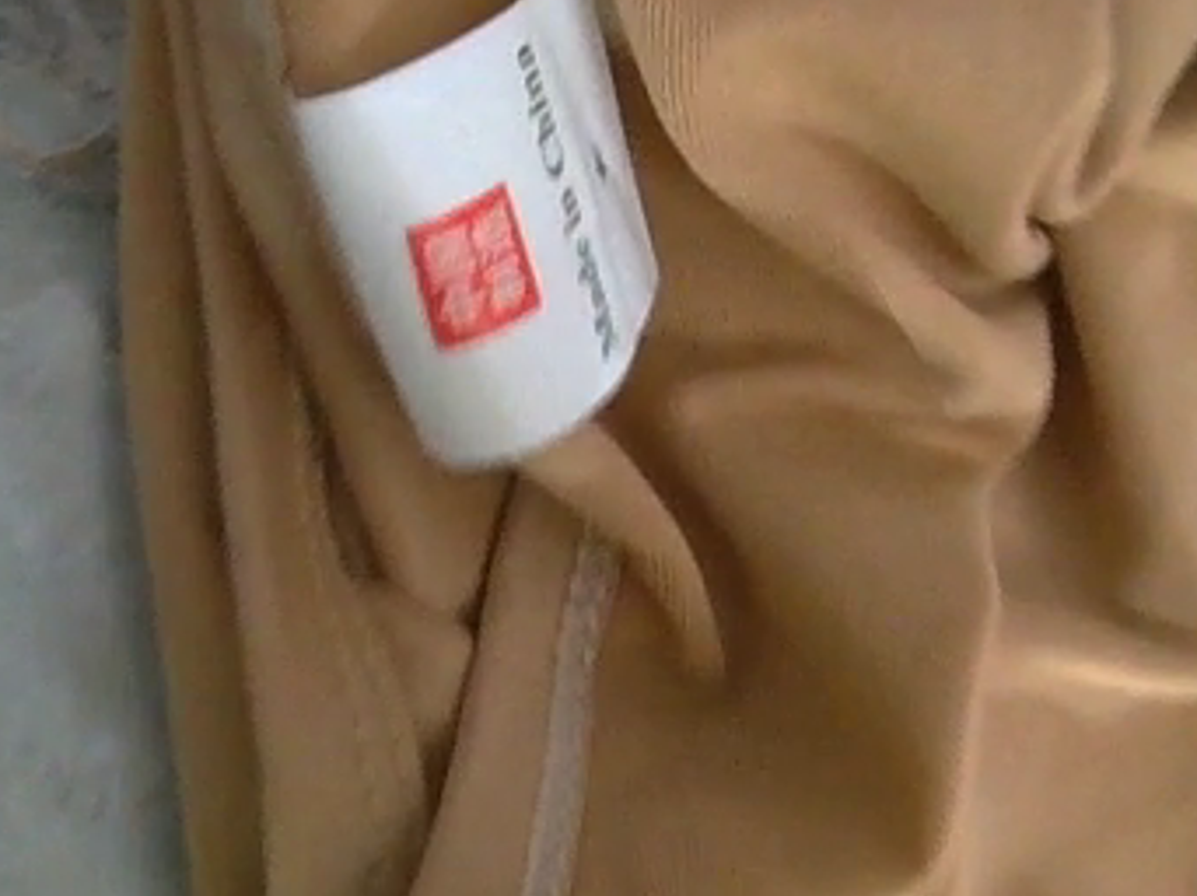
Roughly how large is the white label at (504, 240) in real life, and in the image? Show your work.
Real size ~ 2.5 cm
Edge pixels: (442, 52), (567, 427)
Size in the image = sqrt((567 - 442)**2 + (427 - 52)**2) = 395 px
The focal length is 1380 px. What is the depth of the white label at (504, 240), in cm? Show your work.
Depth = focal length * real size / size in the image = 1380 * 2.5 / 395 = 8.7 cm
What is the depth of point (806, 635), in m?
0.108
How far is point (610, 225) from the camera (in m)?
0.091
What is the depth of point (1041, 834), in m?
0.118
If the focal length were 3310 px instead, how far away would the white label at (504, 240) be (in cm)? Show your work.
Depth = focal length * real size / size in the image = 3310 * 2.5 / 395 = 20.9 cm
